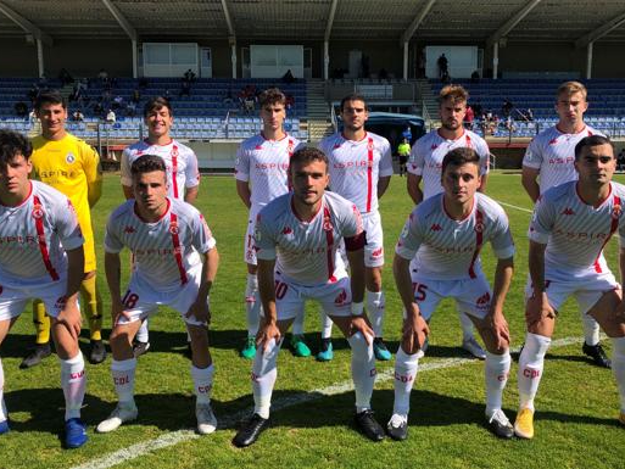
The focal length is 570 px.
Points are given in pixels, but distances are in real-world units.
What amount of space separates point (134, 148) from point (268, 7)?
1200 inches

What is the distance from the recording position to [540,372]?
13.3 ft

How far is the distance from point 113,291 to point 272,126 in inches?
94.6

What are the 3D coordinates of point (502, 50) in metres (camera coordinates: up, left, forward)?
(13.40, -13.83, 41.68)

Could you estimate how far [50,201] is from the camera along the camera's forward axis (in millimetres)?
3949

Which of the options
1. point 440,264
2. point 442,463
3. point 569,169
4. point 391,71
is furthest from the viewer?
point 391,71

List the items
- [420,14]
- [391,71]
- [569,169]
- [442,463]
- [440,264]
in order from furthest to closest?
[391,71]
[420,14]
[569,169]
[440,264]
[442,463]

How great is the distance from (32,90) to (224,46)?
13.0m

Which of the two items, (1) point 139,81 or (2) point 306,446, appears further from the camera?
(1) point 139,81

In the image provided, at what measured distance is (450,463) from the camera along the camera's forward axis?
3582 millimetres

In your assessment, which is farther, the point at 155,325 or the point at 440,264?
the point at 155,325

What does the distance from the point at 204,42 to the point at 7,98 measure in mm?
13160

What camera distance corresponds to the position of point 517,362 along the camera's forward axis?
5.22m

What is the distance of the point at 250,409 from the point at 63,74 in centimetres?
3858

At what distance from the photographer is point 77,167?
5311 mm

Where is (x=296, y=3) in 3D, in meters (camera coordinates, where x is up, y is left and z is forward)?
(13.23, 0.91, 32.55)

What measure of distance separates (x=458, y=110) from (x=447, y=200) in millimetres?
1806

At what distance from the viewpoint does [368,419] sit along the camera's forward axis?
4.00 m

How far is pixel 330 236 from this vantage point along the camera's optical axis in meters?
3.97

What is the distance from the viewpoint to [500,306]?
393 centimetres

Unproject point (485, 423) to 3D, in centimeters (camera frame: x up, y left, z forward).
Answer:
(-136, -124, 412)

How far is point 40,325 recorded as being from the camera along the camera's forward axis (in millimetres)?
5430
